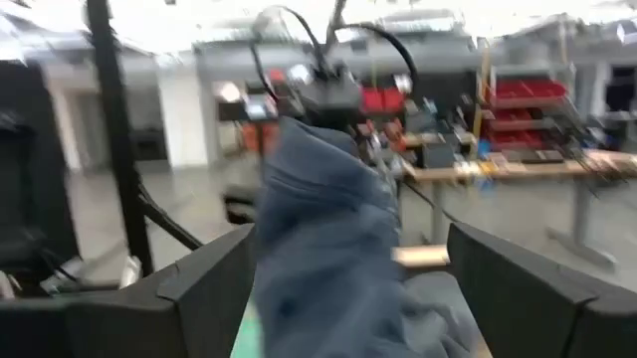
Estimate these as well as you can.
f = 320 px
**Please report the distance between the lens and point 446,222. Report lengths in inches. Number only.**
132.7

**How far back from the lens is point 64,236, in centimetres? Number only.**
281.6

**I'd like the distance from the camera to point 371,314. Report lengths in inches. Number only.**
6.8

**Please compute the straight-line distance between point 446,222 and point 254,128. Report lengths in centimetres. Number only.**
217.5

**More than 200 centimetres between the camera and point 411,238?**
yes

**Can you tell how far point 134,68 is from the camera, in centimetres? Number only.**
529.5

